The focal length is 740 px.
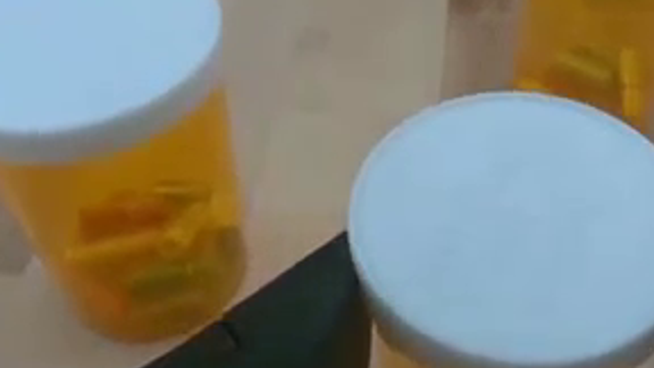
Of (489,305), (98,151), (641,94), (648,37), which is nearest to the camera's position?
(489,305)

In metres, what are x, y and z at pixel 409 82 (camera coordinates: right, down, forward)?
(0.024, -0.029, 0.206)

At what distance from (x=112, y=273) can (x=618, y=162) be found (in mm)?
91

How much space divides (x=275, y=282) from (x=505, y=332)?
0.027 meters

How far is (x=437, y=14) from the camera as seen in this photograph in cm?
22.5

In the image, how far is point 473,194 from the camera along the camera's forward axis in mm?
96

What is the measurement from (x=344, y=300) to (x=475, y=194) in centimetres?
2.4

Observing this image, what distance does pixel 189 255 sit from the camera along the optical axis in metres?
0.144

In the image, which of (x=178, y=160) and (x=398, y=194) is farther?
(x=178, y=160)

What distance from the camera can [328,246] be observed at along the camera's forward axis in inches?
3.93

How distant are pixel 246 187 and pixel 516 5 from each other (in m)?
0.107

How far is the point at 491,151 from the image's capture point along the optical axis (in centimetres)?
10.1

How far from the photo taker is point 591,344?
82 millimetres

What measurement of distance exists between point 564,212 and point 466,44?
0.132 m

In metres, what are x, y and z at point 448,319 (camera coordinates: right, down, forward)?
(0.014, 0.016, 0.086)

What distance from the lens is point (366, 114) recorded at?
19.9 centimetres

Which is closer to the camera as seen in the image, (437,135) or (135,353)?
(437,135)

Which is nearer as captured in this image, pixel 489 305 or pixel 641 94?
pixel 489 305

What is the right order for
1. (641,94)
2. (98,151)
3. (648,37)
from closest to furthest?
(98,151) < (648,37) < (641,94)

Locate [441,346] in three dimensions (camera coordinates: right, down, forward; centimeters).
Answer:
(1.3, 1.8, 8.4)

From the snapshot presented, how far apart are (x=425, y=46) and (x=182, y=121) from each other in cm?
11.5

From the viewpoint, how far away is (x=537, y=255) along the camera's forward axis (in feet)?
0.294

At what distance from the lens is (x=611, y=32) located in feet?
0.510
